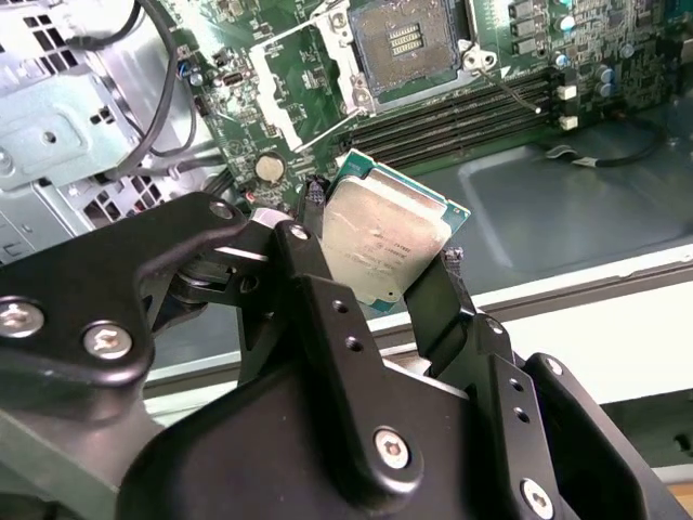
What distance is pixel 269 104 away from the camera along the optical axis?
0.24 metres

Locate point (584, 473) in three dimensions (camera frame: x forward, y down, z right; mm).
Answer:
(93, 48, 52)

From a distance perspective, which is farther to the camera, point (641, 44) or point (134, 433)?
point (641, 44)

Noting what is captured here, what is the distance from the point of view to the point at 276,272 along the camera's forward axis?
0.354ft

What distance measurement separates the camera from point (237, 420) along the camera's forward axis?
6.3 cm

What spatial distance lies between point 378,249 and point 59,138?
0.594 feet

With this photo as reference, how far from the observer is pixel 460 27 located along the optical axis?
0.26 meters

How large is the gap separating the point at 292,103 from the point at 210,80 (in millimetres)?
55

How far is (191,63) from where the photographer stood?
27.2 centimetres

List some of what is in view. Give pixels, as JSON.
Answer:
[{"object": "cpu cover", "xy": [272, 98]}]

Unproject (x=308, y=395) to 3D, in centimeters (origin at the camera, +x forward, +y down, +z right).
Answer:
(7.4, 2.4, -0.6)

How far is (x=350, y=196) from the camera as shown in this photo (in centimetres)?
13.9

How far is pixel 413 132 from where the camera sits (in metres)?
0.29

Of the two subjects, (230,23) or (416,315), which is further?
(230,23)

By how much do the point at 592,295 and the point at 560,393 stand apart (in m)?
0.10

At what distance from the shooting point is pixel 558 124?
0.28 meters

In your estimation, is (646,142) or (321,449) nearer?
(321,449)

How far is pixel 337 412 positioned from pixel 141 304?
0.04m
